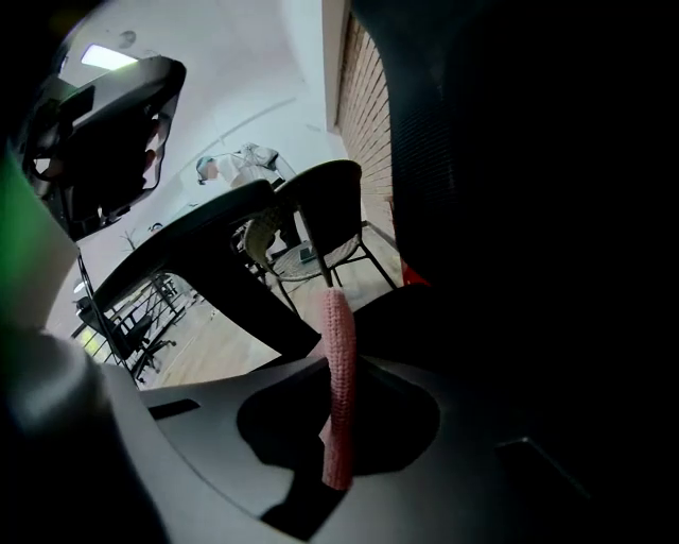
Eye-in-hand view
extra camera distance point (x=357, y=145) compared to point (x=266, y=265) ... 2.4 feet.
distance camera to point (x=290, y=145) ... 6.2 feet.
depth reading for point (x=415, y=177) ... 0.4 feet.
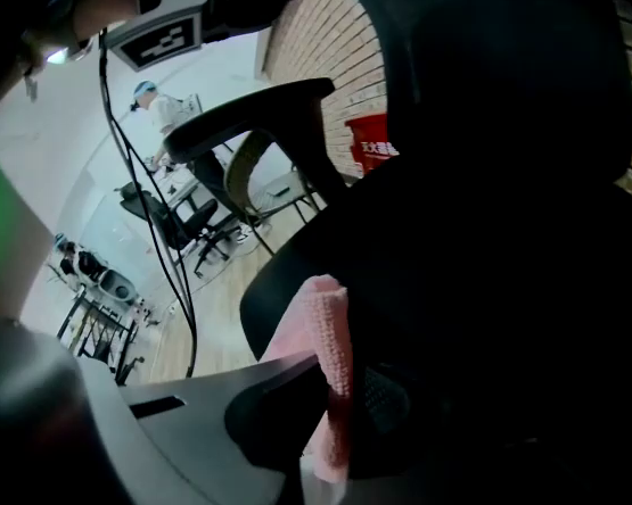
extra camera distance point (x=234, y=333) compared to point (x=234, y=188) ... 1.1 feet.
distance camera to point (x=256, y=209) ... 2.2 feet.
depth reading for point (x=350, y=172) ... 4.1 feet.
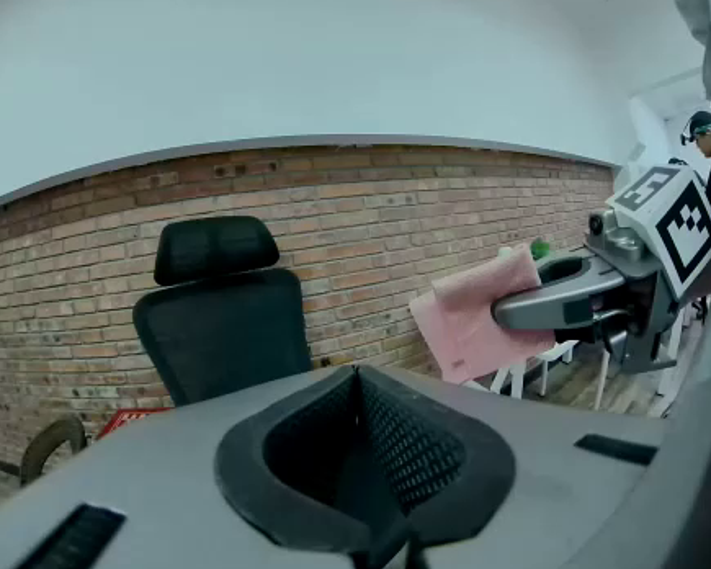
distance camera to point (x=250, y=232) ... 2.4 feet.
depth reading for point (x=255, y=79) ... 2.1 feet.
